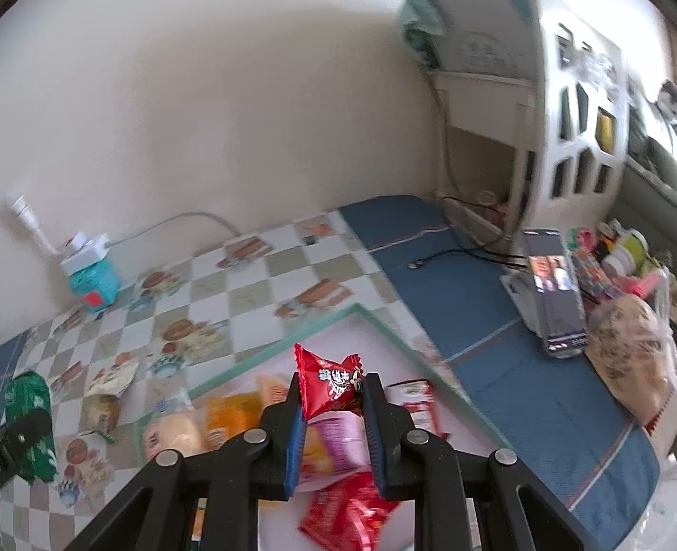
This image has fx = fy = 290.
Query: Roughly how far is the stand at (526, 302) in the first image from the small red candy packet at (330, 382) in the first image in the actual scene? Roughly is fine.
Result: 0.35 m.
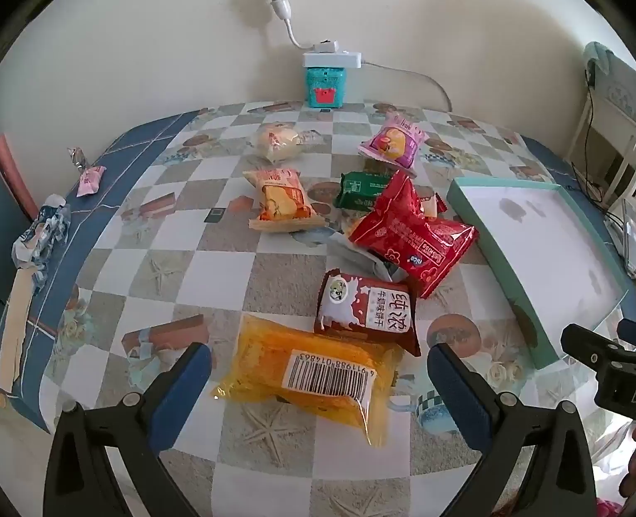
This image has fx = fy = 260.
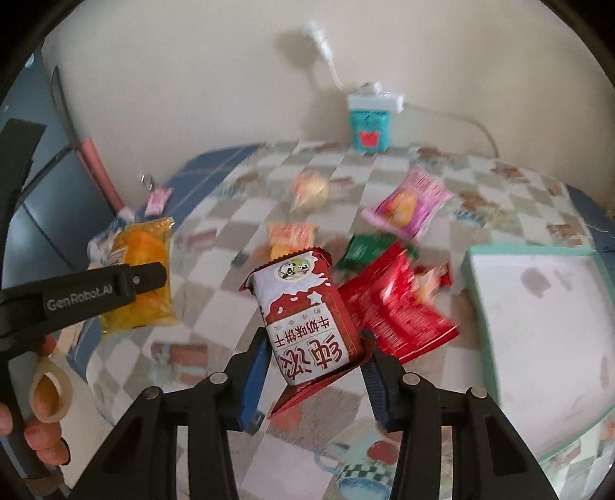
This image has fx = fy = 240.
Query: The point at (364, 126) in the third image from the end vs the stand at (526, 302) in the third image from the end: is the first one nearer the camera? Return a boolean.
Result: False
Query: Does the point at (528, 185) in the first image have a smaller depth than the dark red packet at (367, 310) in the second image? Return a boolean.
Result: False
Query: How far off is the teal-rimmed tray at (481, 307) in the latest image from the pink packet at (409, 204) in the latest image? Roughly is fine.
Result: 0.12 m.
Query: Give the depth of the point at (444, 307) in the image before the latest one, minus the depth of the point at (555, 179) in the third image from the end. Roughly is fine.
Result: -0.17 m.
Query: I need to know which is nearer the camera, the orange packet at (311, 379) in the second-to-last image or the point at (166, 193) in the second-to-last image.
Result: The orange packet at (311, 379) in the second-to-last image.
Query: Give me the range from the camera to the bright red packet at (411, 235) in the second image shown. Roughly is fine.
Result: 0.17 m.
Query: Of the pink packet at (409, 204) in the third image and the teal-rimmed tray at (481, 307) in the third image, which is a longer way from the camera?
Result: The pink packet.
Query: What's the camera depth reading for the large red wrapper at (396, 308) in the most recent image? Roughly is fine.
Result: 0.16 m.
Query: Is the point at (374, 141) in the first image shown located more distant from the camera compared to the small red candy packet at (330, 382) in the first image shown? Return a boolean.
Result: True
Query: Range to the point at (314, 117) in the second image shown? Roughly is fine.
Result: 0.43 m.
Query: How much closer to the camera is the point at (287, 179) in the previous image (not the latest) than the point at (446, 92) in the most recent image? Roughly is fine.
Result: 0.07 m.
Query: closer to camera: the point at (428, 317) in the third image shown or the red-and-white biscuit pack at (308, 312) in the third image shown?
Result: The red-and-white biscuit pack at (308, 312) in the third image shown.
